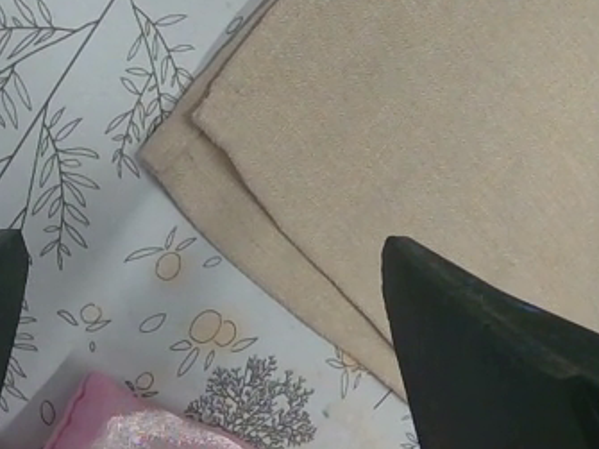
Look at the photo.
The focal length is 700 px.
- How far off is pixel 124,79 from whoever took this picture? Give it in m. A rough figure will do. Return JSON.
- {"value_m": 0.19}
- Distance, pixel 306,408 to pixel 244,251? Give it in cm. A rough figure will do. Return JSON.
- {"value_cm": 6}
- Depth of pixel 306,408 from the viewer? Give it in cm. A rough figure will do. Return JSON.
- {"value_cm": 25}
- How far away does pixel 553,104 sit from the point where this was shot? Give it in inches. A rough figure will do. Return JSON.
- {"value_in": 11}
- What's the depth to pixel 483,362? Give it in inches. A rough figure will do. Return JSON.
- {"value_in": 4}
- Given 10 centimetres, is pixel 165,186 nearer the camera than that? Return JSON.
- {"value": false}
